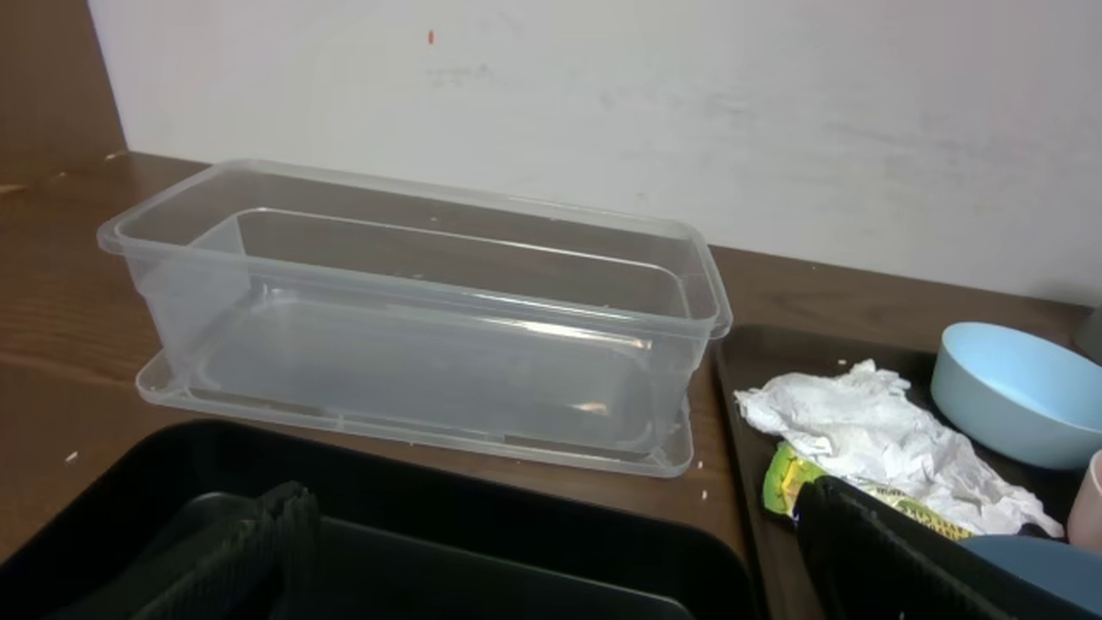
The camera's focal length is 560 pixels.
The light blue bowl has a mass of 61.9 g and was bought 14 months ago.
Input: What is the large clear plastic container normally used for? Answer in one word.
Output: Storage
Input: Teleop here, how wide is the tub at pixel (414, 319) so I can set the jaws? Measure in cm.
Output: 17.1
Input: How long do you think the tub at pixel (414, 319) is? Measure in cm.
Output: 30.0
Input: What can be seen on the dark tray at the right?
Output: Crumpled white tissue, green and yellow wrapper, blue bowls, pink cup
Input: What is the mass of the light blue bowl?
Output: 61.9 g
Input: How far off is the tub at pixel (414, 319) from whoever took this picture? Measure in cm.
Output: 28.8
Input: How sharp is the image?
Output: The image is a little soft and grainy, but the main objects are still easy to make out.
